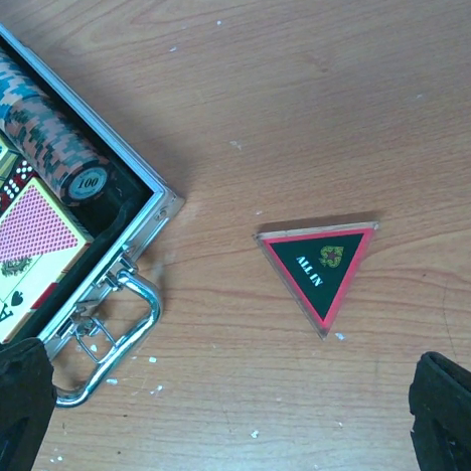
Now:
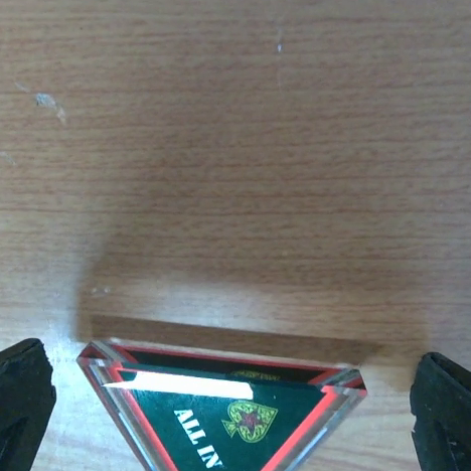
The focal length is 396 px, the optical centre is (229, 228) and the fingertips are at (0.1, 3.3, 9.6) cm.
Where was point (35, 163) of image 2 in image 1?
[229, 166]
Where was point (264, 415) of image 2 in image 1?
[337, 251]
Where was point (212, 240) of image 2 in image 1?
[303, 180]
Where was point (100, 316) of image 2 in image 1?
[259, 224]
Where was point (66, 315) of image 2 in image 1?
[244, 227]
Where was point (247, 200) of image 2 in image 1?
[313, 161]
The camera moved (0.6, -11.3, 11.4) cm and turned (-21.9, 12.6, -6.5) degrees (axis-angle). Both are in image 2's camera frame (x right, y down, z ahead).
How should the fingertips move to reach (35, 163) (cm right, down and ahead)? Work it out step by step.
In image 1: (229, 166)
Lens distortion: small
Without the rotation = (229, 166) rotated by (21.9, -12.6, 6.5) degrees = (151, -17)
Parallax in y = -17 − 163 = -180 px
Pixels from centre = -17 − 228 = -245 px
Depth = (focal length × move down − pixels from centre × move ahead) / parallax = (396 × (-11.3) − (-245) × 11.4) / (-180) = (-4474.8 − (-2793)) / (-180) = -1681.8 / (-180) = 9.3 cm
Right of the camera = (x − centre x) × depth / focal length = (35 − 229) × 9.3 / 396 = -4.6 cm
Down from the camera = (y − centre y) × depth / focal length = (163 − 228) × 9.3 / 396 = -1.5 cm
From the fingertips = (right, down, depth) − fingertips = (-4.6, -1.5, 9.3) − (0.1, 3.3, 9.6) = (-4.7, -4.8, -0.3) cm
Between the fingers? no
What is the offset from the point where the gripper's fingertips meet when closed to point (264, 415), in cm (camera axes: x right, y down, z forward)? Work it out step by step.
In image 1: (337, 251)
Lens distortion: small
Without the rotation = (337, 251) rotated by (21.9, -12.6, 6.5) degrees = (255, 104)
Parallax in y = 104 − 415 = -311 px
Pixels from centre = 104 − 228 = -124 px
Depth = (focal length × move down − pixels from centre × move ahead) / parallax = (396 × (-11.3) − (-124) × 11.4) / (-311) = (-4474.8 − (-1413.6)) / (-311) = -3061.2 / (-311) = 9.8 cm
Right of the camera = (x − centre x) × depth / focal length = (264 − 229) × 9.8 / 396 = 0.9 cm
Down from the camera = (y − centre y) × depth / focal length = (415 − 228) × 9.8 / 396 = 4.6 cm
From the fingertips = (right, down, depth) − fingertips = (0.9, 4.6, 9.8) − (0.1, 3.3, 9.6) = (0.8, 1.3, 0.2) cm
Between the fingers? maybe
